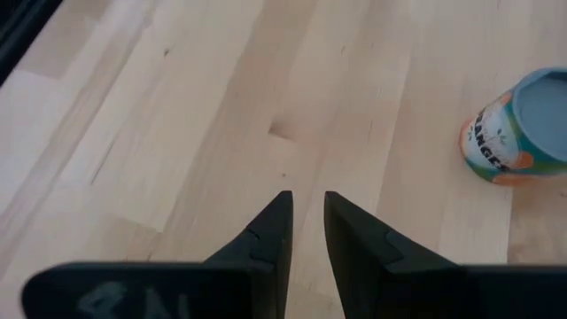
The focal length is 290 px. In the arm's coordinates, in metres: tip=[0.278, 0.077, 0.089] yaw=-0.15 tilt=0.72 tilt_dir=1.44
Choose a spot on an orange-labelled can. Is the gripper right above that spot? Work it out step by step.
Orange-labelled can: at (512, 130)
Going straight down, the gripper lands at: (301, 236)
Error right in the picture ~ 0.128 m
Error up in the picture ~ 0.057 m
Picture right, in the arm's axes = (cos(yaw), sin(yaw)) = (cos(-0.15), sin(-0.15)) = (0.989, -0.149)
Picture up, in the arm's axes = (-sin(yaw), cos(yaw)) = (0.149, 0.989)
Move = error right * picture right + error up * picture up = 0.128 * (0.989, -0.149) + 0.057 * (0.149, 0.989) = (0.135, 0.037) m
New position = tip + move = (0.278, 0.077) + (0.135, 0.037) = (0.413, 0.114) m
Distance to move = sqrt(0.135**2 + 0.037**2) = 0.140 m
Lined up (within 0.02 m)? 0.140 >= 0.02, so no
